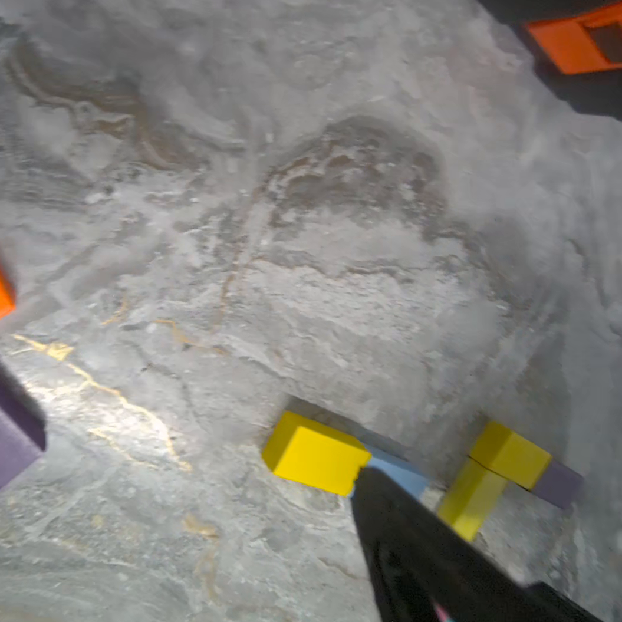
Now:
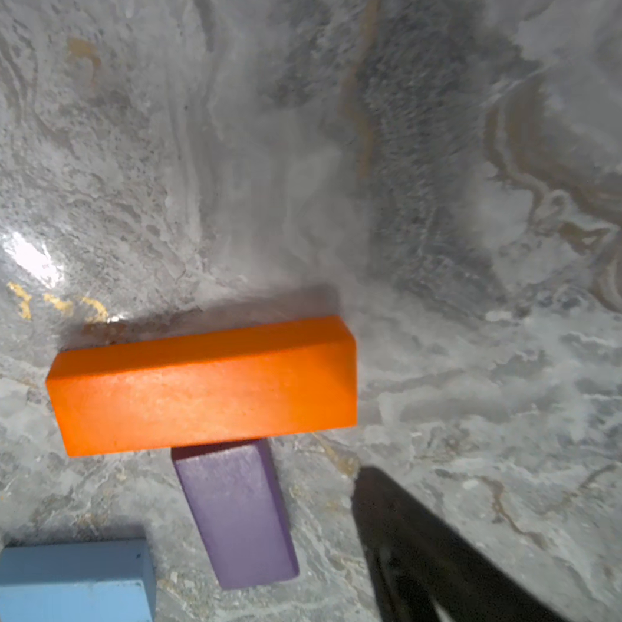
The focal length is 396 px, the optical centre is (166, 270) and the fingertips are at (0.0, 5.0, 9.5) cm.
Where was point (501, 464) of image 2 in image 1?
[162, 304]
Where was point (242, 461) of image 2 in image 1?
out of view
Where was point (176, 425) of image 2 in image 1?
out of view
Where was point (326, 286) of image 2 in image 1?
out of view
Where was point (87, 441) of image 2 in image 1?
out of view
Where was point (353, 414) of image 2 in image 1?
[11, 300]
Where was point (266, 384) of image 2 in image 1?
out of view
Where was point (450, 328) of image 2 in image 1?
[68, 218]
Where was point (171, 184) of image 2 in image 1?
out of view
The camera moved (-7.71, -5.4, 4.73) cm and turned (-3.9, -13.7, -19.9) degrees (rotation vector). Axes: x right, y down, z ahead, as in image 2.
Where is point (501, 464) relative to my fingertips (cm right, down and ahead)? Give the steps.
In image 1: (162, 304)
Lens distortion: small
Corrected for the turn = (162, 304) rotated by (3.9, 13.7, 19.9) degrees = (249, 291)
Shift in x = 249 - 501 = -252 px
Pixels from centre = 249 - 166 = 83 px
Depth = (focal length * move right - pixels from centre * move ahead) / shift = (396 * (-7.71) - 83 * 4.73) / (-252) = (-3053.16 - 392.59) / (-252) = -3445.75 / (-252) = 13.7 cm
Right of the camera: about 11.6 cm
Down from the camera: about 6.3 cm
Offset = (right, down, depth) - fingertips = (11.6, 6.3, 13.7) - (0.0, 5.0, 9.5) = (11.6, 1.3, 4.2) cm
Between the fingers? no
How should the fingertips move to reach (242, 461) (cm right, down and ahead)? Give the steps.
In image 1: out of view, so can't triangulate
Depth: about 12.7 cm
Right of the camera: about 2.4 cm
Down from the camera: about 5.8 cm
Offset = (right, down, depth) - fingertips = (2.4, 5.8, 12.7) - (0.0, 5.0, 9.5) = (2.4, 0.8, 3.2) cm
Between the fingers? no
